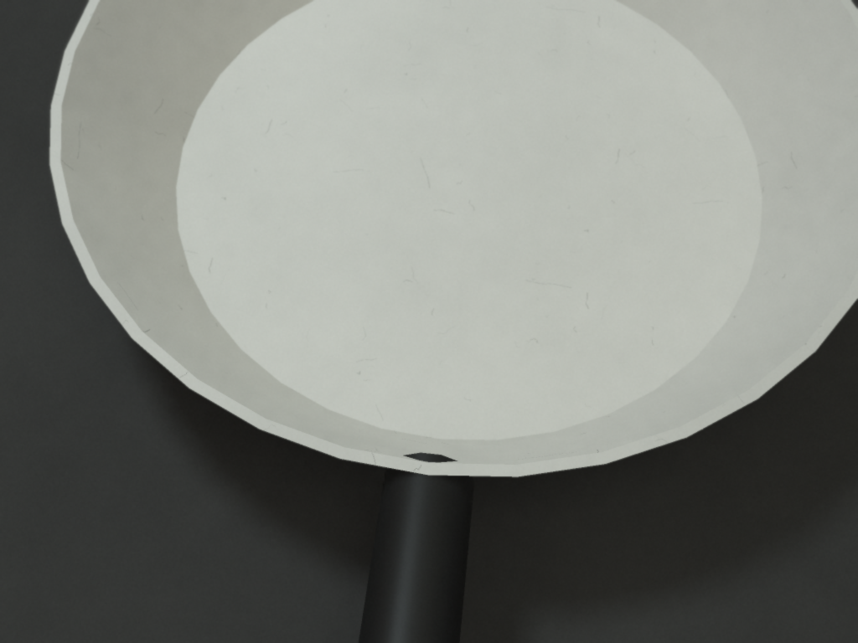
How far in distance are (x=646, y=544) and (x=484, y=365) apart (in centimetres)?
6.7

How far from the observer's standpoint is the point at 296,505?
0.970 ft

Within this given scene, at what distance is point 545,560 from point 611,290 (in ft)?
0.28

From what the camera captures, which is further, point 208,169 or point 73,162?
point 208,169

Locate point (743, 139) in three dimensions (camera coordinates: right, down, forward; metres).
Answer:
(0.103, -0.059, 0.353)

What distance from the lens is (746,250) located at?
1.089 feet

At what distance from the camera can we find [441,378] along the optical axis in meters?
0.31

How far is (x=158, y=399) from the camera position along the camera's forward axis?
31.1 centimetres

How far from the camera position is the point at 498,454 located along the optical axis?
27.1cm

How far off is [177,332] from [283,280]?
1.87 inches

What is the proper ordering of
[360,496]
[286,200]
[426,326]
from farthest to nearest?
[286,200] > [426,326] > [360,496]

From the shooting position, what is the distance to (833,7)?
33.0 cm

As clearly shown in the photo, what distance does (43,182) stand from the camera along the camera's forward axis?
1.147ft

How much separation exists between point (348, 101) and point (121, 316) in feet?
0.41

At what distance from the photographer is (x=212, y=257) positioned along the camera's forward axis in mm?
331

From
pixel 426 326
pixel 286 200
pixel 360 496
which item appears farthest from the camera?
pixel 286 200

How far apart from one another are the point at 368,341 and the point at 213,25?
4.98 inches

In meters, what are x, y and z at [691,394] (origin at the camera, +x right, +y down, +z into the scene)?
(0.069, 0.019, 0.284)

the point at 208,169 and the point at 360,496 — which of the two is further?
the point at 208,169

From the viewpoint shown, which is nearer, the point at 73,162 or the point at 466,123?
the point at 73,162

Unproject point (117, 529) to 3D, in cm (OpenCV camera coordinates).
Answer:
(-8.4, 5.6, 29.2)

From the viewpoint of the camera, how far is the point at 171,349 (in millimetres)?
273
